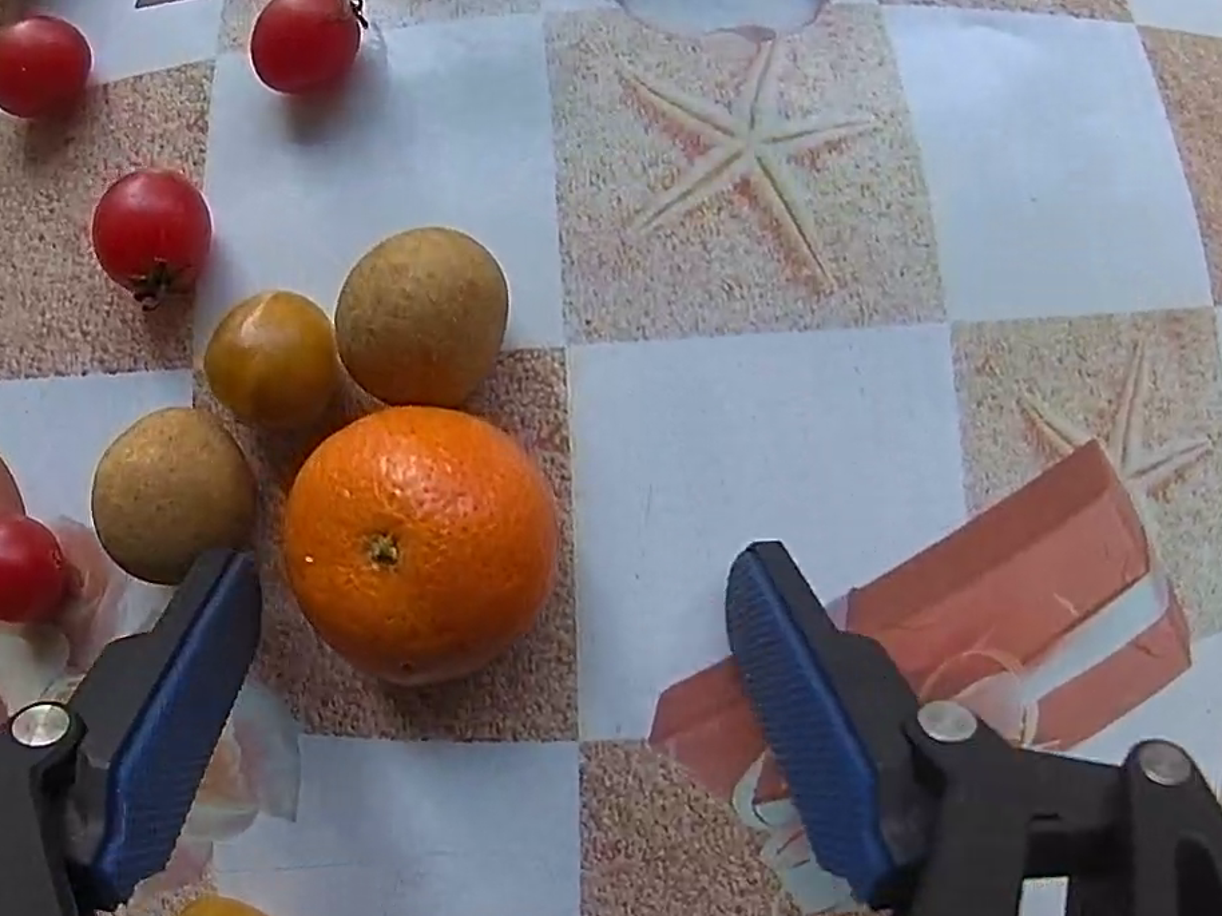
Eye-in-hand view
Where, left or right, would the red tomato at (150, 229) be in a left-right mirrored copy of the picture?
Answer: right
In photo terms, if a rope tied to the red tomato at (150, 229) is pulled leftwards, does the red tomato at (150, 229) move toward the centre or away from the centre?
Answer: away from the centre
